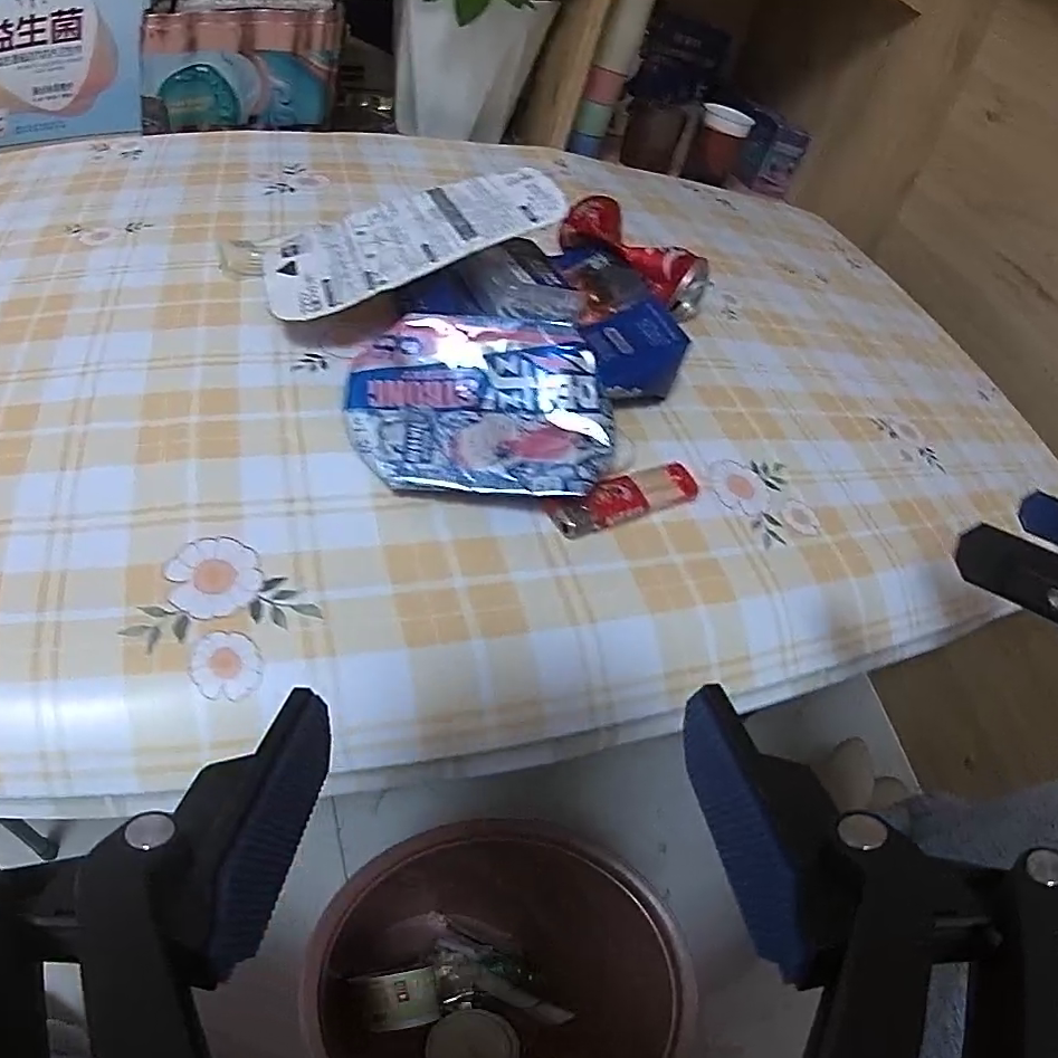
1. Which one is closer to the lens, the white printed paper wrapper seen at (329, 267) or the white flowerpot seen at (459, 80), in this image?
white printed paper wrapper
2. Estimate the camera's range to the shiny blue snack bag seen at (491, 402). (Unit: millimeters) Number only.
309
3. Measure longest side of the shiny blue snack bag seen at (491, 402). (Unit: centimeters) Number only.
12.0
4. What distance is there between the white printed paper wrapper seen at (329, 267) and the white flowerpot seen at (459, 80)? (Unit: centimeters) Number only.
40.5
